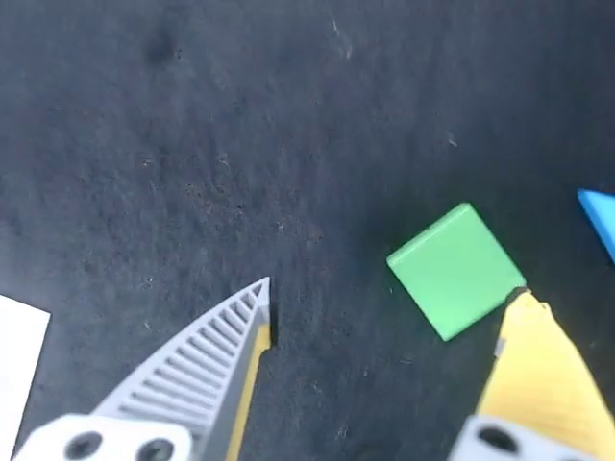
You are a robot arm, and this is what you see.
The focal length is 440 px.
- depth of pixel (36,313) (millimeters): 173
- depth of pixel (457,75) (millimeters): 153
- pixel (522,109) camera distance (millimeters): 152
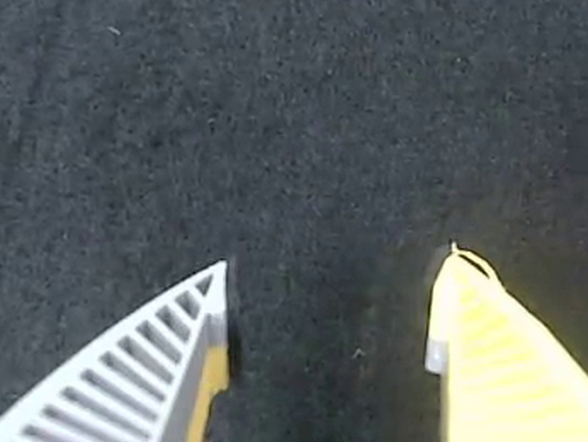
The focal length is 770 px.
- depth of pixel (143,383) (millimeters): 102
- depth of pixel (333,51) (millimeters): 180
- pixel (230,135) camera distance (millimeters): 173
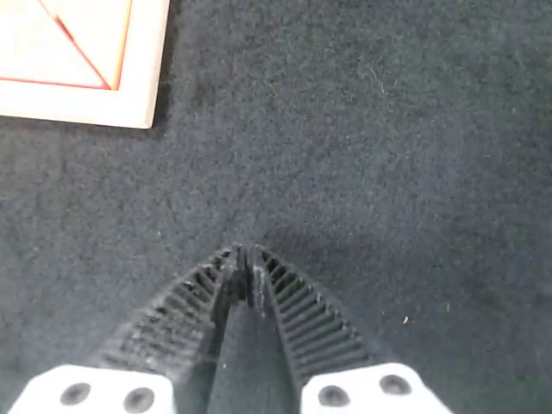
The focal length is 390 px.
- depth of pixel (72,250) (millimeters): 140
- depth of pixel (370,91) (millimeters): 143
- pixel (201,109) camera distance (millimeters): 144
